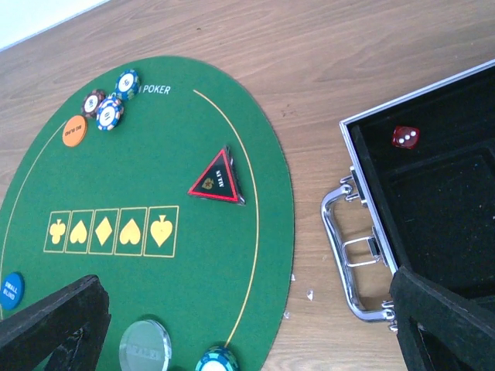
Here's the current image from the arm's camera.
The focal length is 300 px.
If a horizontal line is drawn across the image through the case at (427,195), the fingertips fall below it.
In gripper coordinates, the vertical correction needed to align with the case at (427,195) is 3.6 cm down.
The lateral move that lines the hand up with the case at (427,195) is 13.7 cm to the right.
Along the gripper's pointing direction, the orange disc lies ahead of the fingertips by 36.4 cm.
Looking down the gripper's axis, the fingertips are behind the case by 13.3 cm.
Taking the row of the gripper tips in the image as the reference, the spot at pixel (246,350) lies below it.
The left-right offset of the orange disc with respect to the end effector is 25.4 cm to the left.
